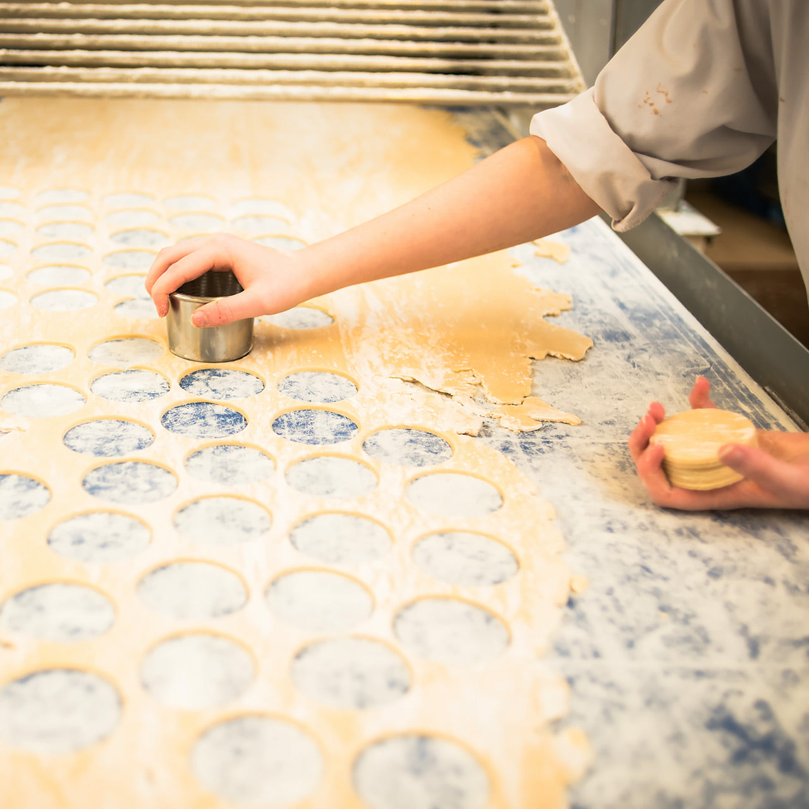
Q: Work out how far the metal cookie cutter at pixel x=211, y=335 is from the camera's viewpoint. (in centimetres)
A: That's 95.1 cm.
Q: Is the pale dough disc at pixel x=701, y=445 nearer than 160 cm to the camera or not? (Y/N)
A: Y
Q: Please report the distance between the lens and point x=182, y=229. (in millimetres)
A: It's roughly 1197 mm from the lens.
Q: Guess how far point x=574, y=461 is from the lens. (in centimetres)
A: I'd say 88.6 cm.
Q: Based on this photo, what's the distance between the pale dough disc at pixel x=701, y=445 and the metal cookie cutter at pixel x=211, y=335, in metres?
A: About 0.394 m.
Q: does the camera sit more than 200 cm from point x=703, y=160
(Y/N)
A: N
